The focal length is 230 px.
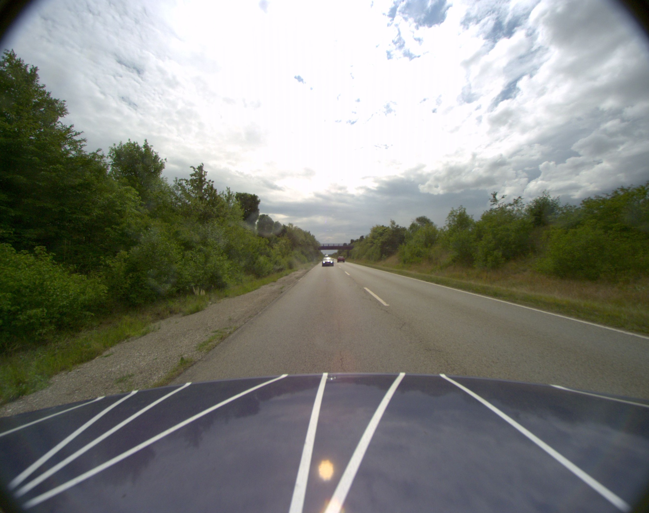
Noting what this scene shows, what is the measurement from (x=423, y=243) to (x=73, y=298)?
3074 cm

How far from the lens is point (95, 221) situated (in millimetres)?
8087

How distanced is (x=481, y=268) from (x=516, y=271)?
2.17m

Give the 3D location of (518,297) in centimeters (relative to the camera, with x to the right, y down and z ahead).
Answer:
(699, 140, 825)

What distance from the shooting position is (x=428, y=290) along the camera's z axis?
10.7 m

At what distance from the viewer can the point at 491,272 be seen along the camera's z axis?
13.3 meters

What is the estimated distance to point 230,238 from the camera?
1444 cm

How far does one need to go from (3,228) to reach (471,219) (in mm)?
29364

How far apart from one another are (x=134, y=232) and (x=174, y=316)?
10.6 feet

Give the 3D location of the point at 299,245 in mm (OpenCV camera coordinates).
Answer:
(-7291, -3806, 63296)

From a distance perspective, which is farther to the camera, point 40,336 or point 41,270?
point 41,270

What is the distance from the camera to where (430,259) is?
905 inches

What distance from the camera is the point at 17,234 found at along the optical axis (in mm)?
6238

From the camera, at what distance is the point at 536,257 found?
12.5 meters

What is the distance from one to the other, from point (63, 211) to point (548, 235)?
20.7m

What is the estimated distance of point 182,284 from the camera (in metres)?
9.32

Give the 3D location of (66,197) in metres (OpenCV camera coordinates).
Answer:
(-8.92, -2.12, 7.83)

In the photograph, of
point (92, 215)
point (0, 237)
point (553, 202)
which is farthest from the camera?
point (553, 202)

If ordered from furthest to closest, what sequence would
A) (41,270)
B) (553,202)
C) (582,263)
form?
(553,202) → (582,263) → (41,270)

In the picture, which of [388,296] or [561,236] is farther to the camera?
[561,236]

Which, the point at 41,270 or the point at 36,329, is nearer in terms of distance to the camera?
the point at 36,329

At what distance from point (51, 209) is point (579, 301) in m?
16.9

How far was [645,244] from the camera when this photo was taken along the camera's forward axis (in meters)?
8.71
